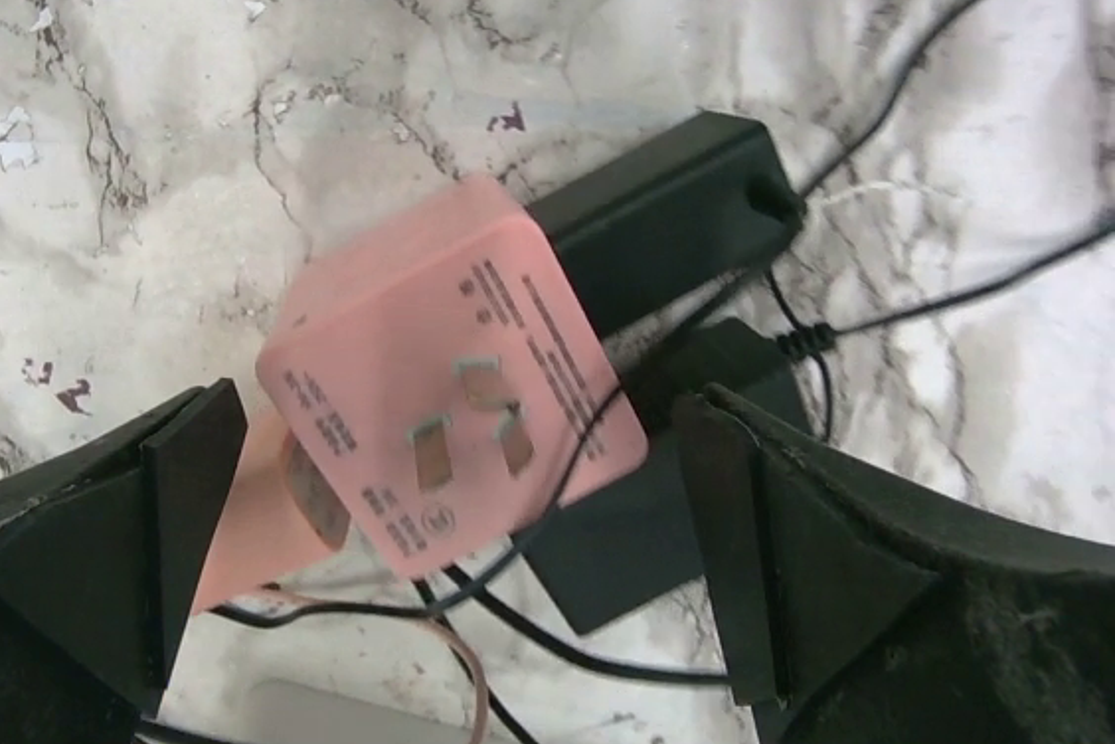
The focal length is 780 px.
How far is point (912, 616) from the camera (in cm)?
6.9
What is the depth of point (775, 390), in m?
0.166
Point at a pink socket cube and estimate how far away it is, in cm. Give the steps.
Location: (435, 369)
Edge pixels: (309, 454), (577, 305)
Apparent size = sqrt((577 - 309)^2 + (454 - 305)^2) = 307 px
Real size ≈ 5.8 cm
Depth = focal length * real size / apparent size = 780 * 5.8 / 307 = 14.7 cm
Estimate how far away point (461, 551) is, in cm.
15.7
